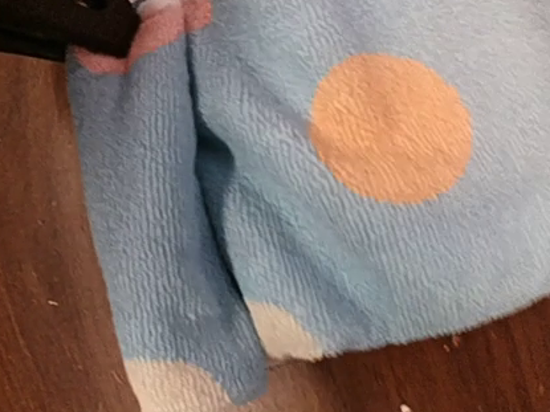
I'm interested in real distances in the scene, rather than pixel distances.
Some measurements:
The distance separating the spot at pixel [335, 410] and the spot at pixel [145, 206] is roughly 9 cm.
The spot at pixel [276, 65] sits 12 cm from the camera.
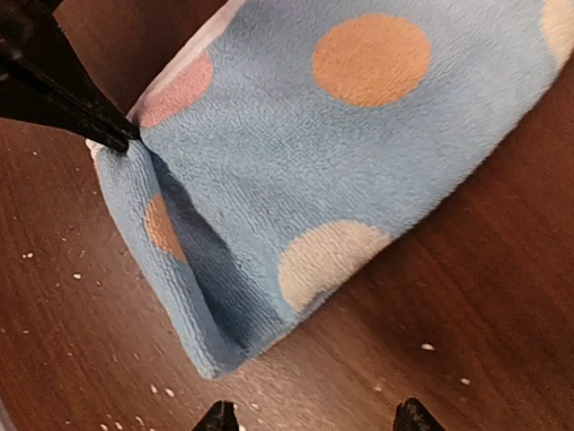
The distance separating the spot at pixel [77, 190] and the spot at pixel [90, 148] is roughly 3 cm.
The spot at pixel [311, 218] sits 14 cm from the camera.
